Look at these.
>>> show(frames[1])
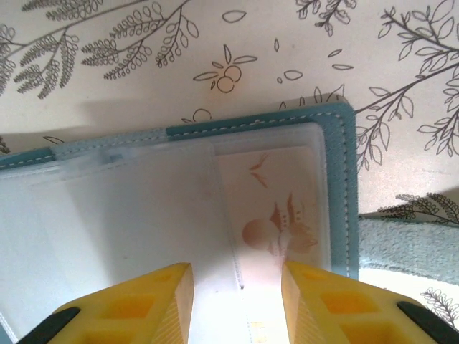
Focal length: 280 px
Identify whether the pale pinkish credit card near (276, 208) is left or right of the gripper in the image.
The answer is right.
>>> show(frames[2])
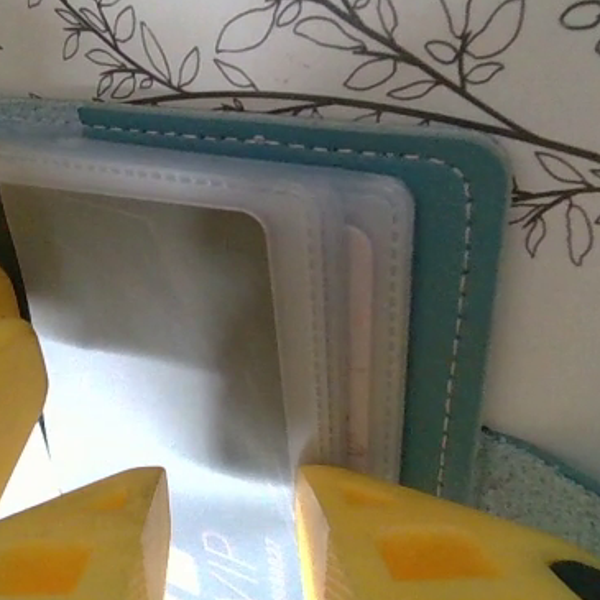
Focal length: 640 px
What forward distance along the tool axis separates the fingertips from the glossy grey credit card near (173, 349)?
0.012 m more.
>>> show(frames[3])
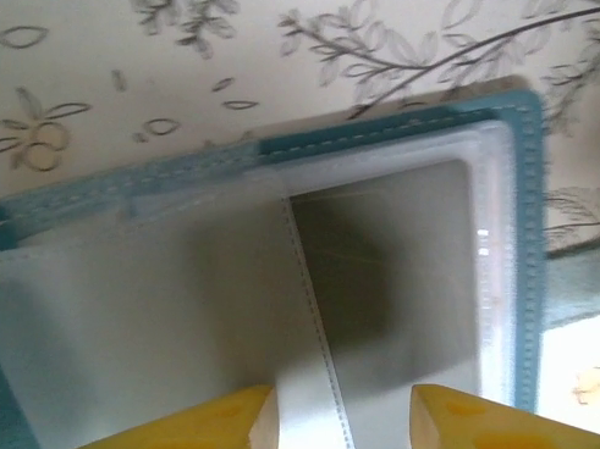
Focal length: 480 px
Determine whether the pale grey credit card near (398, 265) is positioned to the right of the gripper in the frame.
Yes
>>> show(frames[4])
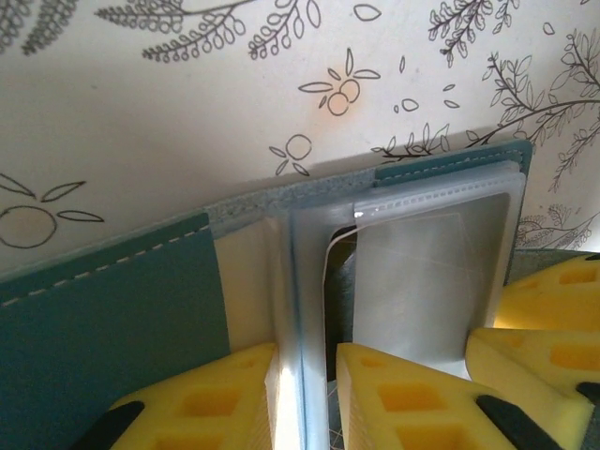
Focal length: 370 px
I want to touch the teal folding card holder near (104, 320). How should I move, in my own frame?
To get to the teal folding card holder near (104, 320): 0.036 m left, 0.029 m up and 0.020 m back.
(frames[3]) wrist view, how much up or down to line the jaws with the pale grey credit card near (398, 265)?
Target offset 0.020 m up.
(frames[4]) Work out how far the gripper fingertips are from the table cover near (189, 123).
0.064 m, roughly.
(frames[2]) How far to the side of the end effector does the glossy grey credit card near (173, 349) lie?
0.009 m left to line up with the glossy grey credit card near (173, 349).
